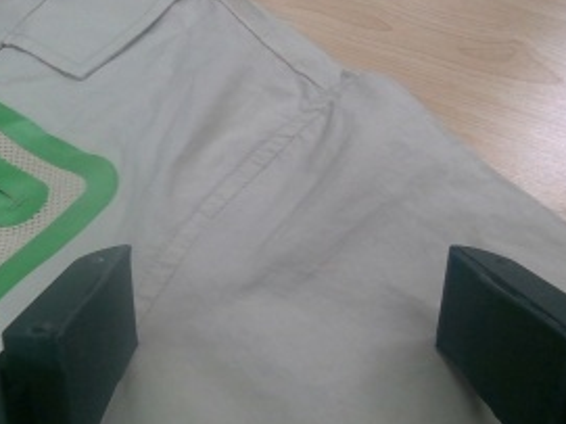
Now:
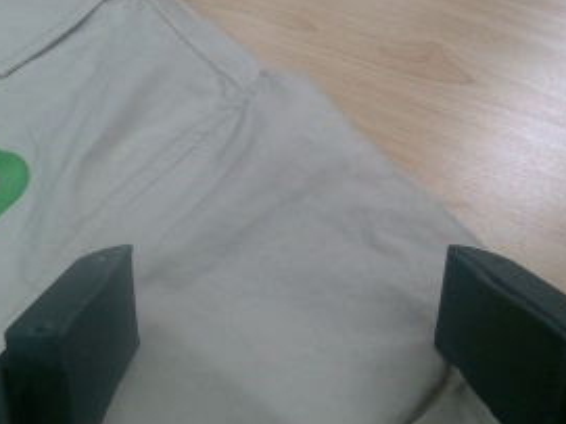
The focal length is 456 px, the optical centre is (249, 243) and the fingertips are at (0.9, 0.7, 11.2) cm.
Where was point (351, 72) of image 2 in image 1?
[434, 72]
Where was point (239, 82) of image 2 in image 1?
[321, 84]
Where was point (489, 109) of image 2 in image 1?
out of view
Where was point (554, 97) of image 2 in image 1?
out of view
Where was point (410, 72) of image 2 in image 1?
[493, 71]
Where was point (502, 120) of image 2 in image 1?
out of view
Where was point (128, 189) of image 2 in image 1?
[221, 193]
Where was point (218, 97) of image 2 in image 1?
[300, 99]
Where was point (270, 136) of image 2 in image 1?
[363, 139]
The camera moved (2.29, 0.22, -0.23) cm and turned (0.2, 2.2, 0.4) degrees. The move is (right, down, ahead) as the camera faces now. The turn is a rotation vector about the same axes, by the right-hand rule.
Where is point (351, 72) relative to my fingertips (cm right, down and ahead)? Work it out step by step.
In image 1: (434, 72)
Lens distortion: small
Corrected for the turn = (434, 72) rotated by (-0.2, -2.2, -0.4) degrees = (413, 75)
Disparity in x = 413 - 351 = 62 px
Pixels from centre = 413 - 249 = 164 px
Depth = (focal length · move right - pixels from centre · move ahead) / disparity = (456 · 2.29 - 164 · (-0.23)) / 62 = (1044.24 - (-37.72)) / 62 = 1081.96 / 62 = 17.5 cm
Right of the camera = (x - centre x) · depth / focal length = (351 - 249) · 17.5 / 456 = 3.9 cm
Down from the camera = (y - centre y) · depth / focal length = (72 - 243) · 17.5 / 456 = -6.6 cm
From the fingertips = (right, down, depth) - fingertips = (3.9, -6.6, 17.5) - (0.9, 0.7, 11.2) = (3.0, -7.3, 6.3) cm
Between the fingers? no
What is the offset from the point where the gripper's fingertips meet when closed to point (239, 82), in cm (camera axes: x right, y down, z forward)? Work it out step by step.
In image 1: (321, 84)
Lens distortion: small
Corrected for the turn = (321, 84) rotated by (-0.2, -2.2, -0.4) degrees = (302, 86)
Disparity in x = 302 - 239 = 63 px
Pixels from centre = 302 - 249 = 53 px
Depth = (focal length · move right - pixels from centre · move ahead) / disparity = (456 · 2.29 - 53 · (-0.23)) / 63 = (1044.24 - (-12.19)) / 63 = 1056.43 / 63 = 16.8 cm
Right of the camera = (x - centre x) · depth / focal length = (239 - 249) · 16.8 / 456 = -0.4 cm
Down from the camera = (y - centre y) · depth / focal length = (82 - 243) · 16.8 / 456 = -5.9 cm
From the fingertips = (right, down, depth) - fingertips = (-0.4, -5.9, 16.8) - (0.9, 0.7, 11.2) = (-1.3, -6.6, 5.6) cm
Between the fingers? no
